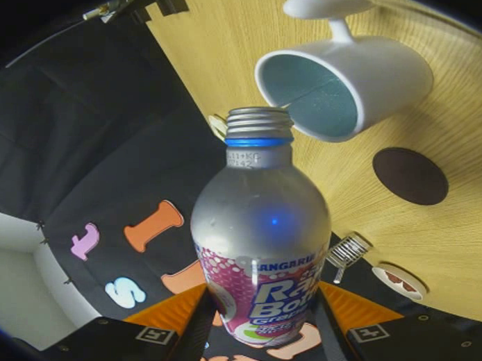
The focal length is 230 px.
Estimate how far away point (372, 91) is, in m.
0.083
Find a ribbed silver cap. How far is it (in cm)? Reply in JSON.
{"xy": [254, 121], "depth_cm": 8.5}
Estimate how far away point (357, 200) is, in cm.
32.2
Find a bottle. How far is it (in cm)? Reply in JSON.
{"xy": [260, 215], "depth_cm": 8.5}
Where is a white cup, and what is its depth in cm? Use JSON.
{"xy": [380, 73], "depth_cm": 8.1}
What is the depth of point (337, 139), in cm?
11.5
